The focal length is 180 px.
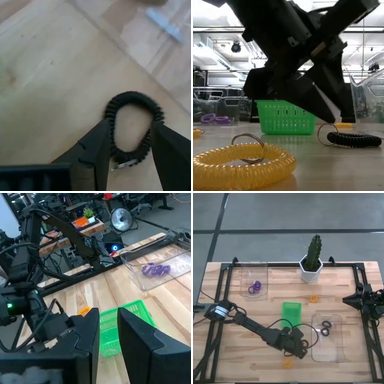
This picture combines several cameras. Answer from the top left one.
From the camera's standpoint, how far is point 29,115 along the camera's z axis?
0.126m

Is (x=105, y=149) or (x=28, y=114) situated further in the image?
(x=28, y=114)

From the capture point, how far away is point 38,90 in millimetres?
131

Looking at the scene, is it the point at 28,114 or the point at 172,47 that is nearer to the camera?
the point at 28,114

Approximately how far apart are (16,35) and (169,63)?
125 mm

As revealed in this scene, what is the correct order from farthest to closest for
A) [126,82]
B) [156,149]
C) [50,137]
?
[126,82] > [50,137] > [156,149]

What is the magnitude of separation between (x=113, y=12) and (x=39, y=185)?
15.4 centimetres

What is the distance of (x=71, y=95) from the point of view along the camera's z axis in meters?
0.135

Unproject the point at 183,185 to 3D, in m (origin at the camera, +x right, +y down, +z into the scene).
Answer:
(0.032, 0.033, 0.064)

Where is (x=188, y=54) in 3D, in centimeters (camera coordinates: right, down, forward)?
(8.9, -3.9, 16.6)

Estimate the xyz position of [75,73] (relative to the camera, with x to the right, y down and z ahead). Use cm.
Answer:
(-1.5, -1.6, 14.0)

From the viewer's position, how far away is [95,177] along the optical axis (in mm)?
62

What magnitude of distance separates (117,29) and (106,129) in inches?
3.89

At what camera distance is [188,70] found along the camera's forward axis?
162 millimetres

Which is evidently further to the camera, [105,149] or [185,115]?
[185,115]

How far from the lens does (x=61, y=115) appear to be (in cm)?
13.0

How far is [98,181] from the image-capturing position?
6.8 centimetres

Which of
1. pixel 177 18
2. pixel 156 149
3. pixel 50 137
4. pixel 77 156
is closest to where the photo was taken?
pixel 77 156

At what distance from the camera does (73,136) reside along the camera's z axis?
0.421 ft

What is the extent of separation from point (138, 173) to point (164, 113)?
5.1 centimetres

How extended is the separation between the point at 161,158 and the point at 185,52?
121 millimetres

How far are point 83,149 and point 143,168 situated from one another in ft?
0.264

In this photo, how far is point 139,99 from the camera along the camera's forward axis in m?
0.141
